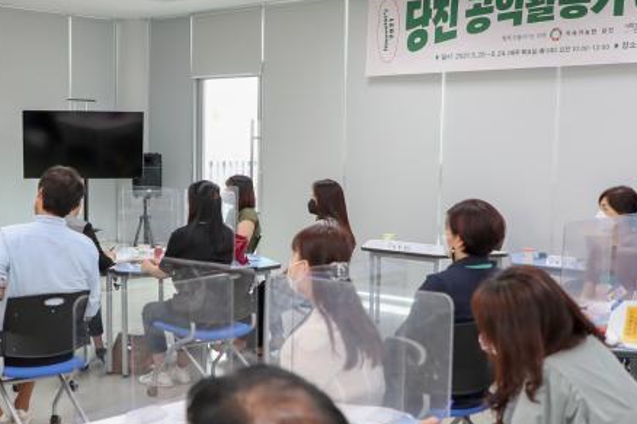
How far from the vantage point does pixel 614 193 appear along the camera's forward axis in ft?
18.9

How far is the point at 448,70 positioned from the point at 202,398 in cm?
727

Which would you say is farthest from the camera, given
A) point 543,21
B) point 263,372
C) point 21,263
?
point 543,21

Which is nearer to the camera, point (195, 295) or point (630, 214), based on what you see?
point (195, 295)

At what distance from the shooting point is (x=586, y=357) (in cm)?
208

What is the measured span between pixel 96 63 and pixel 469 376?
782 cm

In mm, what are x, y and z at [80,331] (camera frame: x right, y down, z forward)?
(-1240, 625, 4602)

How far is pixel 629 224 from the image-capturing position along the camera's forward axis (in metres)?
5.12

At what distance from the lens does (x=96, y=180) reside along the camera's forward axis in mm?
10426

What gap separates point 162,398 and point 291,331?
394mm

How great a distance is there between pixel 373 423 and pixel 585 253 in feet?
9.93

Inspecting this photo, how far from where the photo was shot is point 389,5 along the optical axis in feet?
27.6

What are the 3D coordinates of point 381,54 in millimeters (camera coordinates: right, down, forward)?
(568, -1443, 8512)

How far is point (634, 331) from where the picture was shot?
383cm

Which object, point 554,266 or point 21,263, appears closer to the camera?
point 21,263

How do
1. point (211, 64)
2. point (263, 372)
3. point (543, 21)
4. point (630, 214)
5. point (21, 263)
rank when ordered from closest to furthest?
1. point (263, 372)
2. point (21, 263)
3. point (630, 214)
4. point (543, 21)
5. point (211, 64)

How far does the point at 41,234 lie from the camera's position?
4.09 metres

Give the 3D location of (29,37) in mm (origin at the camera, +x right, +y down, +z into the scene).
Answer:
(-3105, -1887, 9605)

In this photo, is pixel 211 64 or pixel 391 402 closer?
pixel 391 402

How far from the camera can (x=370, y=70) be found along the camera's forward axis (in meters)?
8.60

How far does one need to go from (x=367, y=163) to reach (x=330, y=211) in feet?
9.21

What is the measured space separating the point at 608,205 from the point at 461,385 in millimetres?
2599

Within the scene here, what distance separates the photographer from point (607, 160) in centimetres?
745
